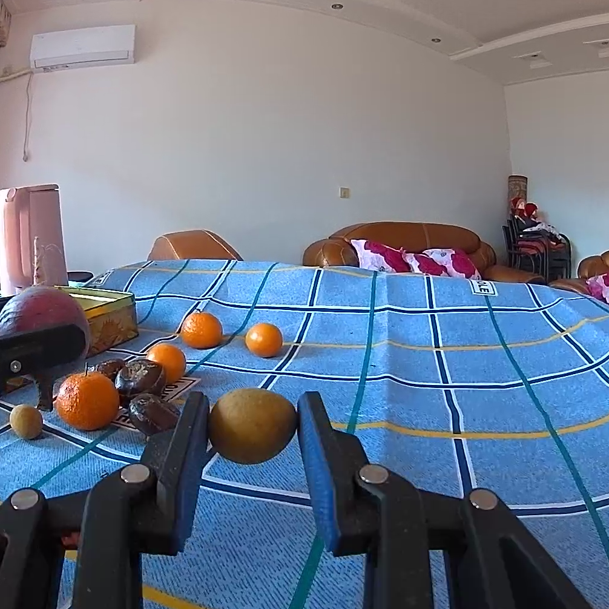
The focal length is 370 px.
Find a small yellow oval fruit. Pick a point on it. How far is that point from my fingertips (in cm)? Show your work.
Where the fingertips would meet: at (253, 408), depth ≈ 12.9 cm
Small yellow oval fruit: at (250, 424), depth ≈ 10.5 cm
Forward = object depth - fingertip depth = 10.5 - 12.9 = -2.4 cm
Right of the fingertips ≈ -0.1 cm
Down from the fingertips ≈ -0.2 cm
Distance = √(forward² + right² + down²) = √((-2.4)² + (-0.1)² + (-0.2)²) = 2.4 cm
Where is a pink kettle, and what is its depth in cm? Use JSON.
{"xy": [28, 213], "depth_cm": 53.0}
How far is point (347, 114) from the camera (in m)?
2.833
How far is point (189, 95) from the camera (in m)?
2.445
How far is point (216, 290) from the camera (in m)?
0.536
